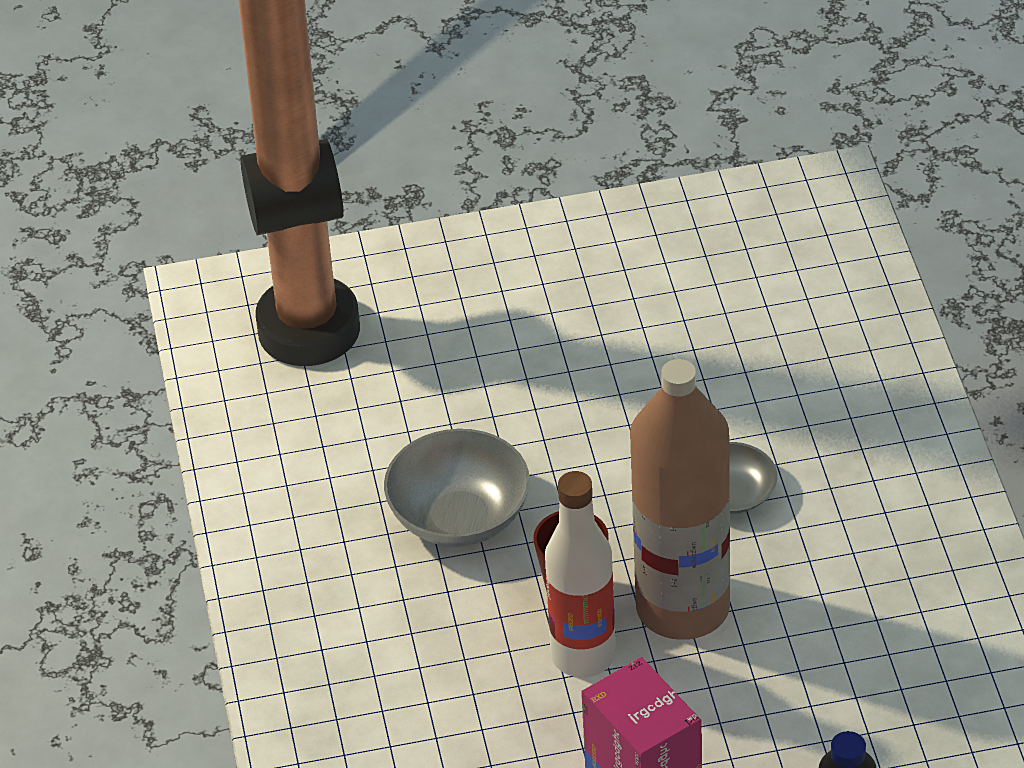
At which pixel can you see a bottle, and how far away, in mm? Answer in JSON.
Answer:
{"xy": [681, 508], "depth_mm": 3326}

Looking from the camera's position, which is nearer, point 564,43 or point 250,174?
point 250,174

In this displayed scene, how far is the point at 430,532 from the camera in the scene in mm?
3500

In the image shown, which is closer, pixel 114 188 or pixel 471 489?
pixel 471 489

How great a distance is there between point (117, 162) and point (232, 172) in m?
0.166

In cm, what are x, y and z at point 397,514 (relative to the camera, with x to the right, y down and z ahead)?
(-10.8, 12.3, 351.7)

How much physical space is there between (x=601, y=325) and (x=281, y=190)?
37.5 cm

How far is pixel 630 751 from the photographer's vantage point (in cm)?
316.4

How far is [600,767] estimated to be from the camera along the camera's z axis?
3243mm

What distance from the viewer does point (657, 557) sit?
3.383 m

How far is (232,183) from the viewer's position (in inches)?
205.34

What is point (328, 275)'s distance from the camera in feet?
12.076

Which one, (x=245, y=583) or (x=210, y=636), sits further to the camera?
(x=210, y=636)

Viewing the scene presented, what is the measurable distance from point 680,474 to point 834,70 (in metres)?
2.118

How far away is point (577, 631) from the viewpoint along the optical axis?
338.4cm

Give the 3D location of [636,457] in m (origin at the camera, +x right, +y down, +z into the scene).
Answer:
(0.110, 0.065, 3.313)

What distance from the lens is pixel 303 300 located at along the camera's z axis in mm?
3682

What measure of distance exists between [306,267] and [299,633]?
38.4cm
